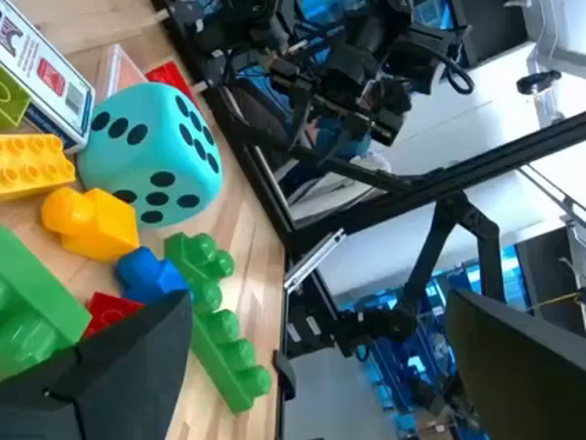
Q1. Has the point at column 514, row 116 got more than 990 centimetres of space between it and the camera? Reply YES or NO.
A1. NO

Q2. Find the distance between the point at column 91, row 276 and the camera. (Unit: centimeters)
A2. 28.8 centimetres

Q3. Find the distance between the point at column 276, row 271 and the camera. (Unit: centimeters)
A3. 69.4 centimetres

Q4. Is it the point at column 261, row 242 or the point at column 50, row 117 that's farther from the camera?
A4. The point at column 261, row 242

